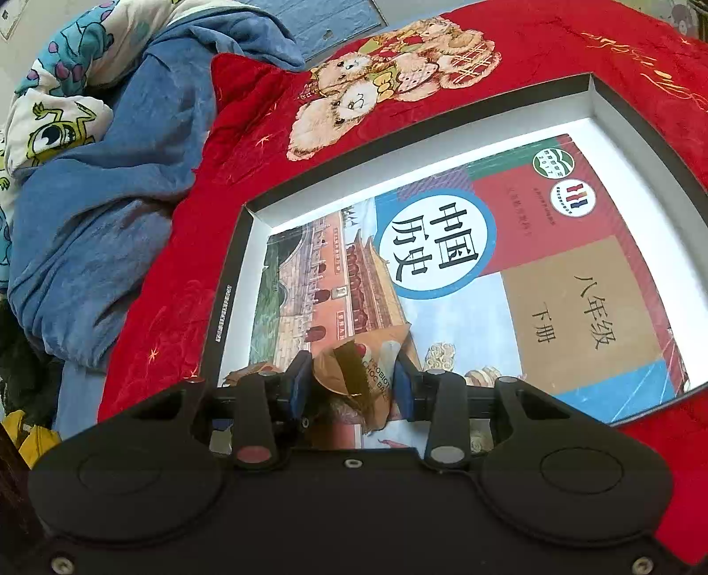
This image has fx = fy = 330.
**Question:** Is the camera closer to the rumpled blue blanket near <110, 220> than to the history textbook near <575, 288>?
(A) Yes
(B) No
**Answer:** B

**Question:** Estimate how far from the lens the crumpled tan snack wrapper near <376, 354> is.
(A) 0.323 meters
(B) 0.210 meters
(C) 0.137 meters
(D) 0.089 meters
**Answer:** C

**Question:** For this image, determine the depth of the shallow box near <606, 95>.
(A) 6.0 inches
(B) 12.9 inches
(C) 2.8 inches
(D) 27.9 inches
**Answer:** A

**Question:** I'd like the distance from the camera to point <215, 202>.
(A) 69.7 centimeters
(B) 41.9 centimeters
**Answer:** B

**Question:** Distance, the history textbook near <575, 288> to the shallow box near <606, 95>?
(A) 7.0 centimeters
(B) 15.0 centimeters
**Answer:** B

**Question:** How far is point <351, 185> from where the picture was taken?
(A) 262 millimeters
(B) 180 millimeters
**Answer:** A

